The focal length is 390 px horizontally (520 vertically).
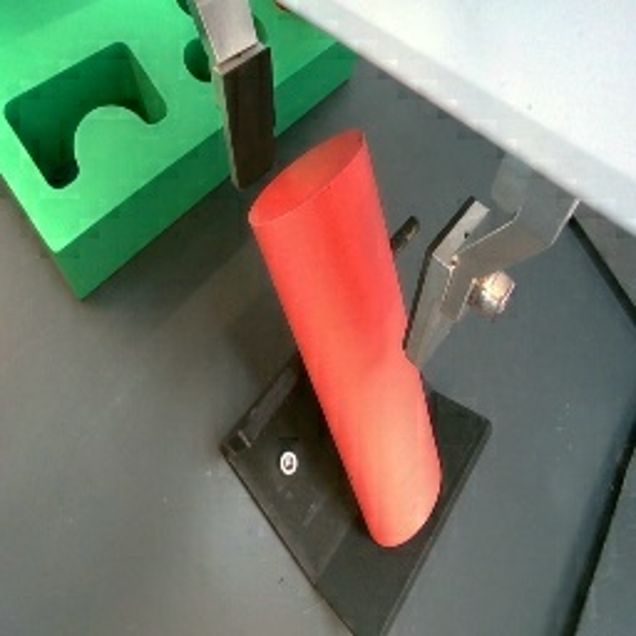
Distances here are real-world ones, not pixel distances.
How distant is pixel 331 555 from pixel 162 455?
0.101m

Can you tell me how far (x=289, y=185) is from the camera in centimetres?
14.4

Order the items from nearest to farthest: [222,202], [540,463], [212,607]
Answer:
[212,607]
[222,202]
[540,463]

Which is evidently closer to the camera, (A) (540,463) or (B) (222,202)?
(B) (222,202)

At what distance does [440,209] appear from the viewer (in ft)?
1.003

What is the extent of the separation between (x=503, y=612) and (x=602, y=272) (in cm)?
24.8

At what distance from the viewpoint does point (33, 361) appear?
0.640 feet

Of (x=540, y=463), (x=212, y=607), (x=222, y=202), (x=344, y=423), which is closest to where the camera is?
(x=344, y=423)

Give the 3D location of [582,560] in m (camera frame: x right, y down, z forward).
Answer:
(0.197, 0.132, 0.278)

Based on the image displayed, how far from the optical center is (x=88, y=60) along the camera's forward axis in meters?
0.189

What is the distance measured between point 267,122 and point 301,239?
0.143 ft

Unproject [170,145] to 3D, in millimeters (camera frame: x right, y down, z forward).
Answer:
(-69, -64, 190)

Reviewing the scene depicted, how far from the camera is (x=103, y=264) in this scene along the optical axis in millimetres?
199

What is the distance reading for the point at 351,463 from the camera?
184 millimetres

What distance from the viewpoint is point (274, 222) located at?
128 millimetres

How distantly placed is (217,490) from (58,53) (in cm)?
18.1

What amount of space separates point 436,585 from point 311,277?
0.610 feet

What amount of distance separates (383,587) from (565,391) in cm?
20.9

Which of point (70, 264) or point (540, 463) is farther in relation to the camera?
point (540, 463)

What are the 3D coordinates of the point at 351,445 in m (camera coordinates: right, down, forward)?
(0.019, 0.044, 0.177)

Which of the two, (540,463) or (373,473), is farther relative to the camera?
(540,463)

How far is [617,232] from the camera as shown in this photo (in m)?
0.337

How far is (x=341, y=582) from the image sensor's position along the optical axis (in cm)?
20.4
